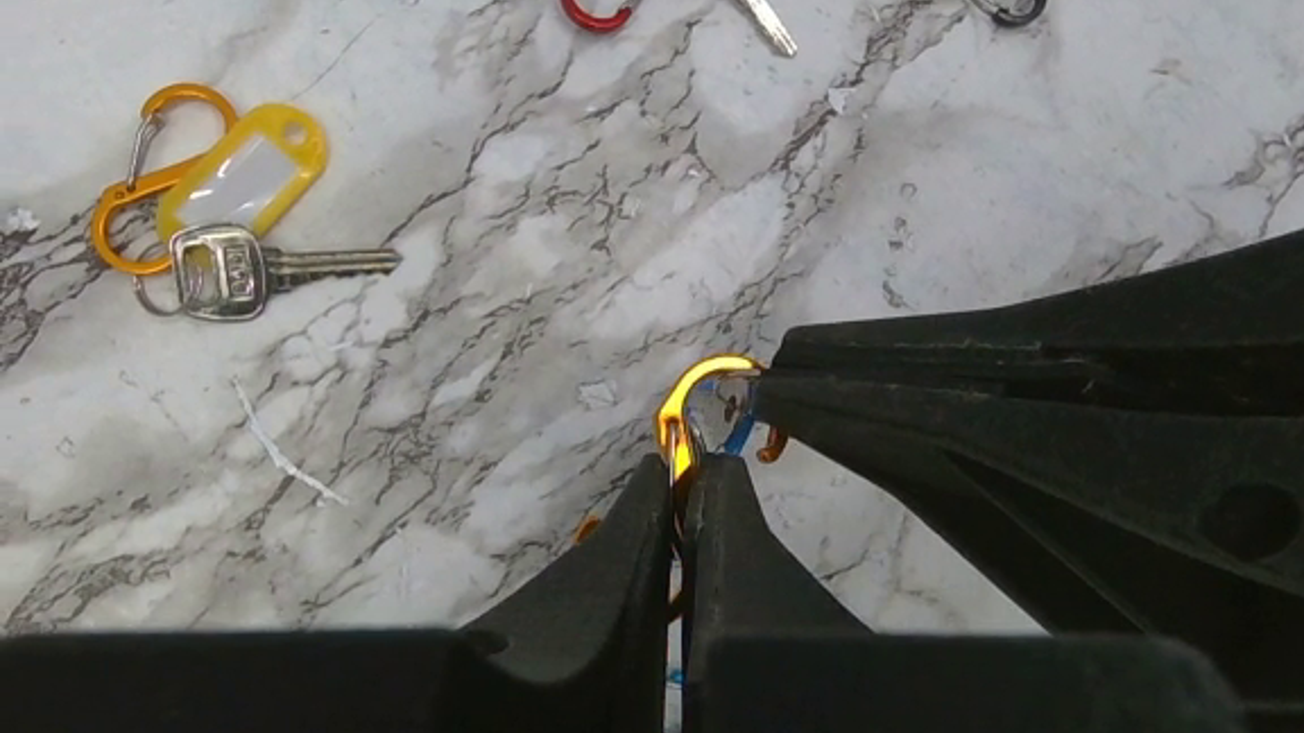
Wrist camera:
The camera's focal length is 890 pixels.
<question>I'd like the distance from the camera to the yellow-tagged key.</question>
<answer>228 mm.</answer>
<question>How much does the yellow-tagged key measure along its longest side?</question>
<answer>39 mm.</answer>
